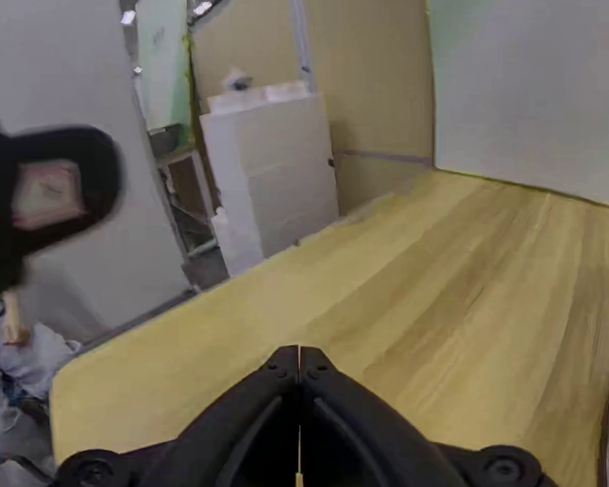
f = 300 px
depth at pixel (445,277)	0.313 meters
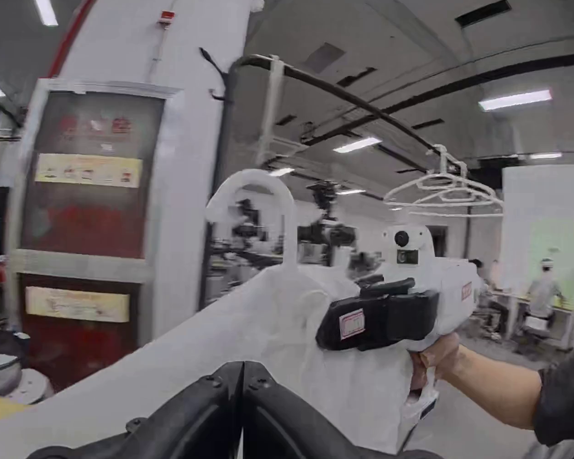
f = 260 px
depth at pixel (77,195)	0.782 meters
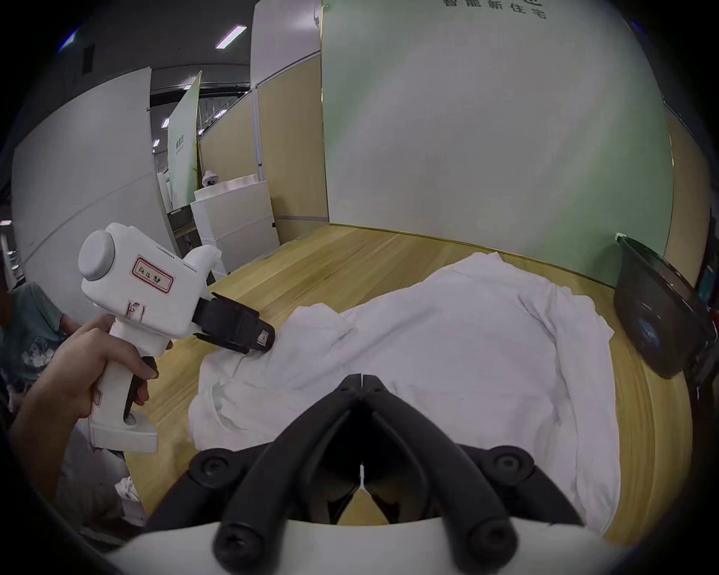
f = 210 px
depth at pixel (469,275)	0.364 meters
